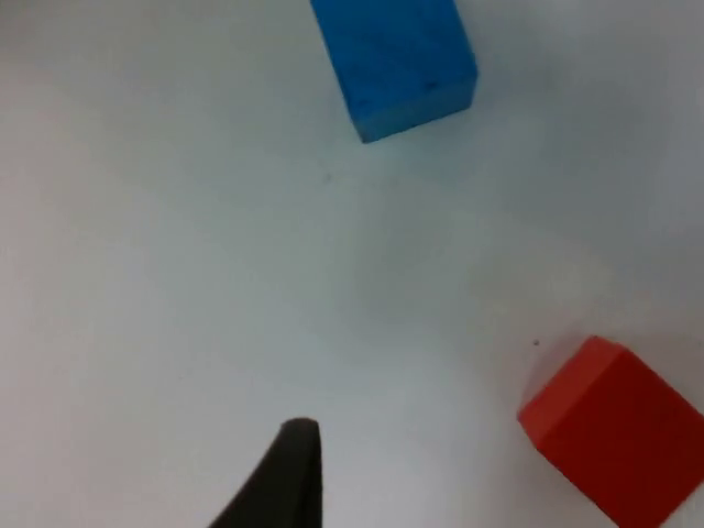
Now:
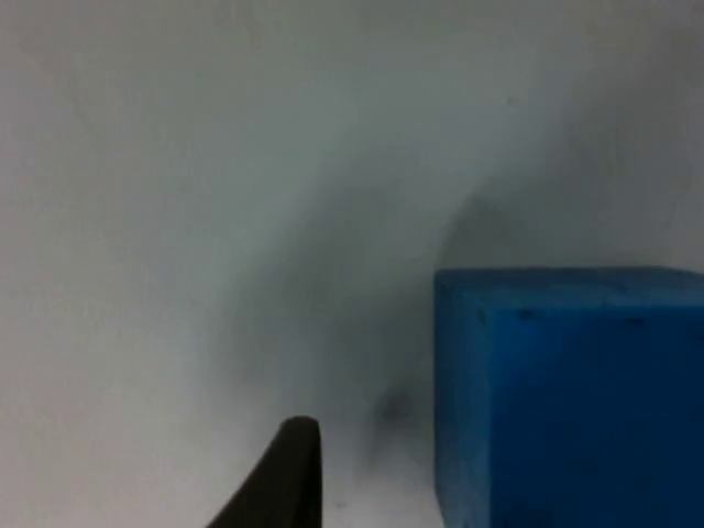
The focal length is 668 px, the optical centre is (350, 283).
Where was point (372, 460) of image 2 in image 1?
[341, 133]
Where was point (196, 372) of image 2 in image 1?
[248, 118]
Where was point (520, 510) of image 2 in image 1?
[360, 54]
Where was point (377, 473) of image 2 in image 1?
[345, 139]
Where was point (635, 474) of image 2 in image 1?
[400, 27]
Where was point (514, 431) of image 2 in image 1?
[348, 26]
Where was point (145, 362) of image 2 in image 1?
[224, 120]
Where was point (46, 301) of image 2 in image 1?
[175, 106]
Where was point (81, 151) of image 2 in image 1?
[173, 36]
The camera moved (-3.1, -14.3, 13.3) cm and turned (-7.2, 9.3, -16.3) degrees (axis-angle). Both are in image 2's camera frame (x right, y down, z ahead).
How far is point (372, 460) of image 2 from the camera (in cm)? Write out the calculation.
In image 1: (341, 133)
Lens distortion: small
Corrected for the turn = (341, 133) rotated by (7.2, -9.3, 16.3) degrees = (288, 29)
Disparity in y = 29 - 460 = -431 px
Pixels from centre = 29 - 283 = -254 px
Depth = (focal length * move down - pixels from centre * move ahead) / disparity = (668 * (-14.3) - (-254) * 13.3) / (-431) = (-9552.4 - (-3378.2)) / (-431) = -6174.2 / (-431) = 14.3 cm
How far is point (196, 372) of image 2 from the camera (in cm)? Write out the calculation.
In image 1: (248, 118)
Lens distortion: small
Corrected for the turn = (248, 118) rotated by (7.2, -9.3, 16.3) degrees = (195, -21)
Disparity in y = -21 - 372 = -393 px
Pixels from centre = -21 - 283 = -304 px
Depth = (focal length * move down - pixels from centre * move ahead) / disparity = (668 * (-14.3) - (-304) * 13.3) / (-393) = (-9552.4 - (-4043.2)) / (-393) = -5509.2 / (-393) = 14.0 cm
